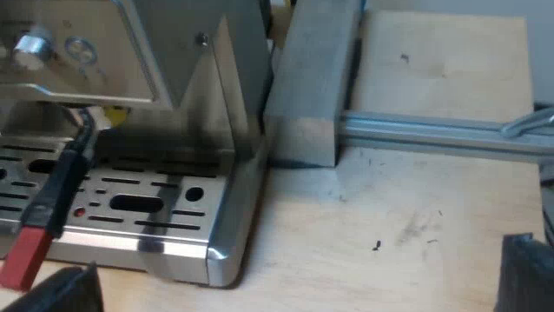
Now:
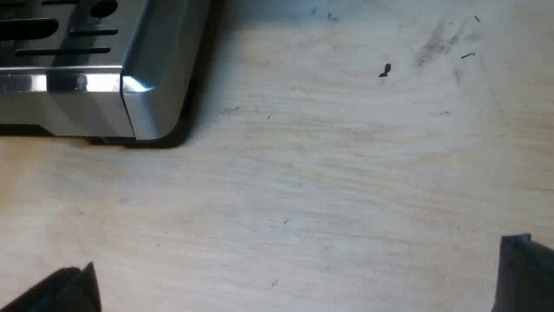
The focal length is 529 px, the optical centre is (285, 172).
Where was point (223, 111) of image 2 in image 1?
[265, 264]
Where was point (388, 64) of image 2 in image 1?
[379, 241]
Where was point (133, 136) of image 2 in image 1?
[207, 283]
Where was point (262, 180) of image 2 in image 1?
out of view
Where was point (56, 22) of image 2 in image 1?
[161, 200]
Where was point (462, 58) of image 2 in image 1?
[428, 242]
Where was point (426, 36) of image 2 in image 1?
[406, 223]
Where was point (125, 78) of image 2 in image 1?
[209, 249]
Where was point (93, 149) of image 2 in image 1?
[176, 286]
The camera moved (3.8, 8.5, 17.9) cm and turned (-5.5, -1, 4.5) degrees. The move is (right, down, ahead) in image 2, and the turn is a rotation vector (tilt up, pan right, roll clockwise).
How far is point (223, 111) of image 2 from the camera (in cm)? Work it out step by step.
Same point in image 1: (265, 264)
Lens distortion: small
Corrected for the turn = (265, 264) rotated by (5.5, 1, -4.5) degrees = (280, 213)
Shift in y = 213 - 111 = 102 px
Pixels from centre = 213 - 172 = 41 px
Depth = (focal length * move down - pixels from centre * move ahead) / shift = (529 * 8.5 - 41 * 17.9) / 102 = (4496.5 - 733.9) / 102 = 3762.6 / 102 = 36.9 cm
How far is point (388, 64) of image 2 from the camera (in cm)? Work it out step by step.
Same point in image 1: (379, 241)
Lens distortion: small
Corrected for the turn = (379, 241) rotated by (5.5, 1, -4.5) degrees = (391, 182)
Shift in y = 182 - 64 = 118 px
Pixels from centre = 182 - 172 = 10 px
Depth = (focal length * move down - pixels from centre * move ahead) / shift = (529 * 8.5 - 10 * 17.9) / 118 = (4496.5 - 179) / 118 = 4317.5 / 118 = 36.6 cm
